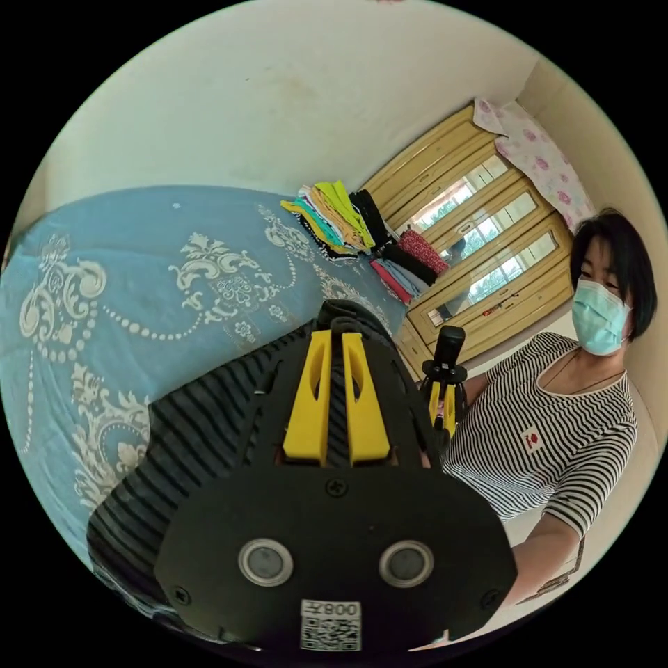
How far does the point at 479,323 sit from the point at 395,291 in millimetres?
913

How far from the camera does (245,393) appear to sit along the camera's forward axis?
0.314m

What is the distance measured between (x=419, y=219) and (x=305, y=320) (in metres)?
1.448

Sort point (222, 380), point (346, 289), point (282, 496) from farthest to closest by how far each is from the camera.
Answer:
point (346, 289)
point (222, 380)
point (282, 496)

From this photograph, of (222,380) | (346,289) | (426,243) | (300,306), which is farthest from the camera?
(426,243)

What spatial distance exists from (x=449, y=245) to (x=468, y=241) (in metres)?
0.176

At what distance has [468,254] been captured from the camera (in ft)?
4.294

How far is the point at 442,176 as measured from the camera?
3.512 feet

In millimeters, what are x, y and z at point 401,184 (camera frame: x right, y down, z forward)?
(520, -1235, 1223)

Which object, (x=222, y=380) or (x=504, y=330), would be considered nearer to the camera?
(x=222, y=380)

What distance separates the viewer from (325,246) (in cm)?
85.2

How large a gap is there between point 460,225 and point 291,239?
1.374 m

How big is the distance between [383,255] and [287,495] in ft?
4.484

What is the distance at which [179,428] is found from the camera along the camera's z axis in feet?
0.658

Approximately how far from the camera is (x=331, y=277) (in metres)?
0.795

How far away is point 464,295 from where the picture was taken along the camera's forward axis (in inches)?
57.86

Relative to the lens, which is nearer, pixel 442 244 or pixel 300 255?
pixel 300 255

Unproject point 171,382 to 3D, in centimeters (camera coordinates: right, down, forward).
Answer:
(-27.2, 7.1, 25.1)

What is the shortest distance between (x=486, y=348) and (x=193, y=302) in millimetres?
2139

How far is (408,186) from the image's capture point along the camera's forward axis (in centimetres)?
120.9

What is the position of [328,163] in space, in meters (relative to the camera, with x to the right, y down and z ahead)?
(-0.047, -1.034, 0.876)

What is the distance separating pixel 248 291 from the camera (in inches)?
18.09
